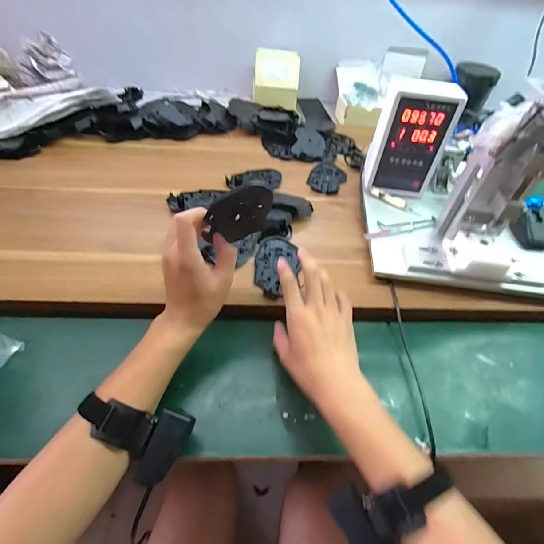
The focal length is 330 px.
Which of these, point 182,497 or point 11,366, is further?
point 182,497

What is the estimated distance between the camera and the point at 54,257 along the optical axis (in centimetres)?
49.3

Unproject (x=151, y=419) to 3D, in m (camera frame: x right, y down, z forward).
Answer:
(-0.124, 0.152, 0.343)

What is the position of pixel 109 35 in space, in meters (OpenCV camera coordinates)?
(-0.563, -0.820, 1.155)

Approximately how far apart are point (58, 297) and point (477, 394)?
1.881ft

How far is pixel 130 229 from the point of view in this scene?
1.909 feet

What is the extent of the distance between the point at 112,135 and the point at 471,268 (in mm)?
731

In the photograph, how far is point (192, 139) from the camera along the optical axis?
30.32 inches

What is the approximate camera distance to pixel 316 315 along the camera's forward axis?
0.379 metres

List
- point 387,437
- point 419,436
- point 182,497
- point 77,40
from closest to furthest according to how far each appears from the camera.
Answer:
point 387,437 → point 419,436 → point 182,497 → point 77,40

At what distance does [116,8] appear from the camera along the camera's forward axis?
110.5 cm

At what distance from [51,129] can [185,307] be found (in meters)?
0.582

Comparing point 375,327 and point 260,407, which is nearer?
point 260,407

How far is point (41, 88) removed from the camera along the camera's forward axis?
0.679 m

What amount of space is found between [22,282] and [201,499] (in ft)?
1.304

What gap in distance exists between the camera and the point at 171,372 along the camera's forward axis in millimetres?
369

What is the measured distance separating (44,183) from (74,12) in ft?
2.716

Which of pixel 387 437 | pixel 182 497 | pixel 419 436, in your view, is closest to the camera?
pixel 387 437

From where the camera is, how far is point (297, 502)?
47.9 centimetres

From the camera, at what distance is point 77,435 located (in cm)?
31.1

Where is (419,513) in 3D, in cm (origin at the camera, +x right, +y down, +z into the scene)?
(11.4, 18.5, 25.6)

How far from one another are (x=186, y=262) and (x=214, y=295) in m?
0.052

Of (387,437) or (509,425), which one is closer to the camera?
(387,437)
